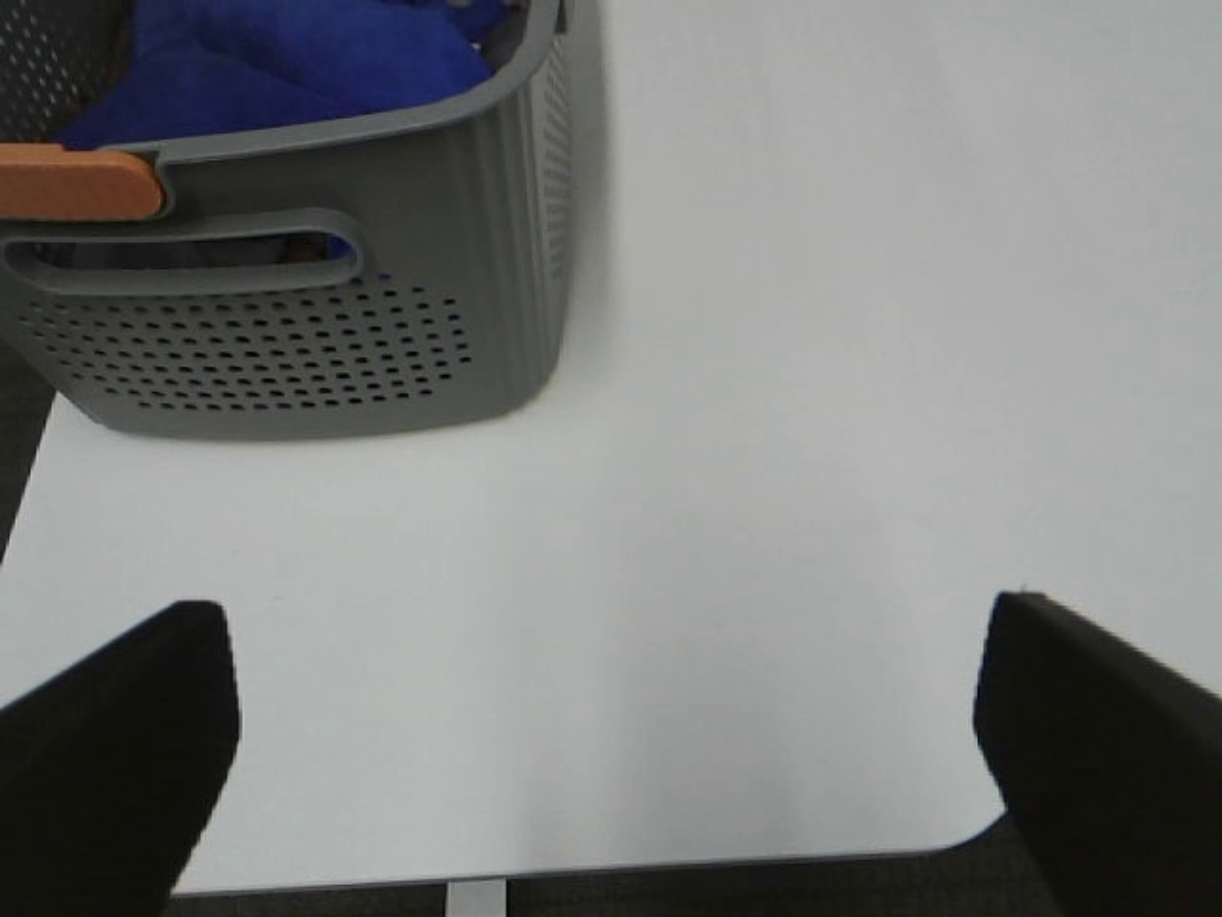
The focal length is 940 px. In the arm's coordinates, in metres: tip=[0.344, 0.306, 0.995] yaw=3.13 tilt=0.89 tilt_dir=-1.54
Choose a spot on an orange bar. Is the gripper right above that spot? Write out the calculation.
Orange bar: at (79, 186)
Where the gripper would land: (631, 859)
Offset right in the picture ≈ -0.160 m
Offset up in the picture ≈ 0.168 m
Picture right, in the arm's axes = (cos(yaw), sin(yaw)) = (cos(3.13), sin(3.13)) = (-1.000, 0.012)
Picture up, in the arm's axes = (-sin(yaw), cos(yaw)) = (-0.012, -1.000)
Move = offset right · picture right + offset up · picture up = -0.160 · (-1.000, 0.012) + 0.168 · (-0.012, -1.000) = (0.158, -0.170) m
Goal = tip + move = (0.344, 0.306) + (0.158, -0.170) = (0.502, 0.136) m
Distance to move = √(0.158² + (-0.170)²) = 0.232 m
Lined up (within 0.02 m)? 0.232 ≥ 0.02, so no
